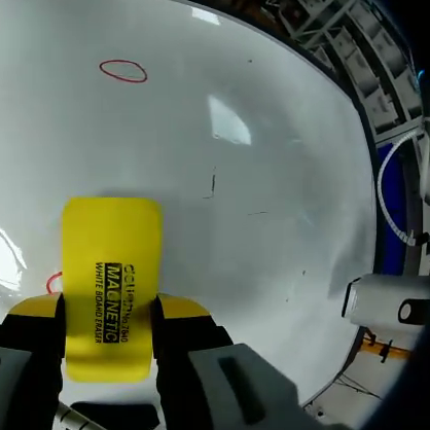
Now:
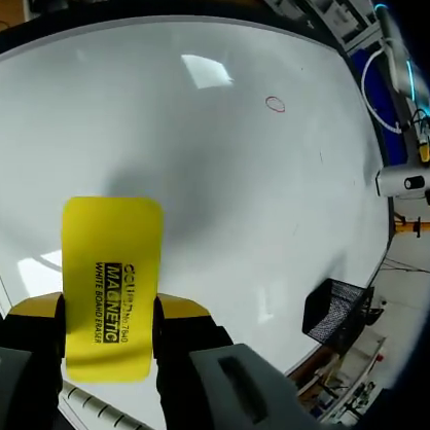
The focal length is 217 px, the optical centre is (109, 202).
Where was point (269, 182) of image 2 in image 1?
[16, 168]
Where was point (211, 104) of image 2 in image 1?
[2, 61]
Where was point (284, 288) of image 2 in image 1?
hidden
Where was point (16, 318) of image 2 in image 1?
on the gripper
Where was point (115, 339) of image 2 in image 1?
moved
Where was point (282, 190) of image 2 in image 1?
[40, 193]
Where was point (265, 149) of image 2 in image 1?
[41, 121]
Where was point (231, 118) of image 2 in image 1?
[14, 76]
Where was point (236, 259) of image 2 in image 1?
out of view
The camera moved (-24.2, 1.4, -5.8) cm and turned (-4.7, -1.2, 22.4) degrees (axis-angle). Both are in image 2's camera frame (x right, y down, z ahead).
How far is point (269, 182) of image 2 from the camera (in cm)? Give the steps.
Same point in image 1: (16, 168)
Lens distortion: too large to triangulate
Depth by eye: about 19.2 cm
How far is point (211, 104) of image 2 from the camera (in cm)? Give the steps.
Same point in image 1: (2, 61)
Lens distortion: too large to triangulate
Depth by eye: about 19.6 cm
